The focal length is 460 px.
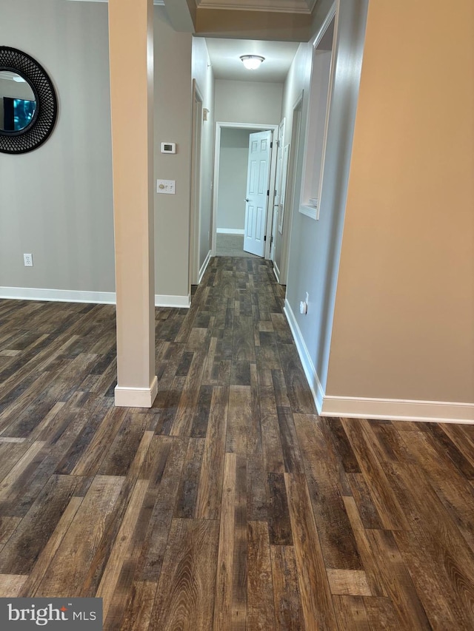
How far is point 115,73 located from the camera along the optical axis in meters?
2.13

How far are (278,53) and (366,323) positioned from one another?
4173 millimetres

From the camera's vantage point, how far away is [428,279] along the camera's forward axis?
7.87 ft

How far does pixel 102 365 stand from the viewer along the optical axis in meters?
3.07

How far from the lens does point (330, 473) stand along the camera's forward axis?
2.07 metres

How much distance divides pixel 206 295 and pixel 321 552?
367 centimetres

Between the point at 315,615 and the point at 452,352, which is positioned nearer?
the point at 315,615

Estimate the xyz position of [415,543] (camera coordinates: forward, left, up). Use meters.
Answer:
(1.69, -0.66, -0.84)

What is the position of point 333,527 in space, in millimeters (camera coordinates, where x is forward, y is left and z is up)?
(1747, -369, -809)

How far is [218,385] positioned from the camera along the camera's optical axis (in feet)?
9.46

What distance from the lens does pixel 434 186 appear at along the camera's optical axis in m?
2.26

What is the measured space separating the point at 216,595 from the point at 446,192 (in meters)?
2.03

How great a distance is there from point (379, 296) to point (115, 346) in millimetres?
1961

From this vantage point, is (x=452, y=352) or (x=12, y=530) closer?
(x=12, y=530)

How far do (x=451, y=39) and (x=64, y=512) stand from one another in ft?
8.61

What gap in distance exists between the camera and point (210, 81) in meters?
6.17

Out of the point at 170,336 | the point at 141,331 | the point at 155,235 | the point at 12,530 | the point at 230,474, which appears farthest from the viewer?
the point at 155,235

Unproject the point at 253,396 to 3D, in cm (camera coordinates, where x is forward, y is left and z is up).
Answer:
(277, -10, -49)

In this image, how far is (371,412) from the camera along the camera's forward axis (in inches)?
102

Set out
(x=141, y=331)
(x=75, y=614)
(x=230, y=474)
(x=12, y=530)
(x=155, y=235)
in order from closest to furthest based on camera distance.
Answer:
1. (x=75, y=614)
2. (x=12, y=530)
3. (x=230, y=474)
4. (x=141, y=331)
5. (x=155, y=235)

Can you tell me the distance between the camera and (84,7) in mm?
3889

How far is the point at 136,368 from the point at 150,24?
5.67ft

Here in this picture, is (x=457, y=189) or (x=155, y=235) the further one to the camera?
(x=155, y=235)
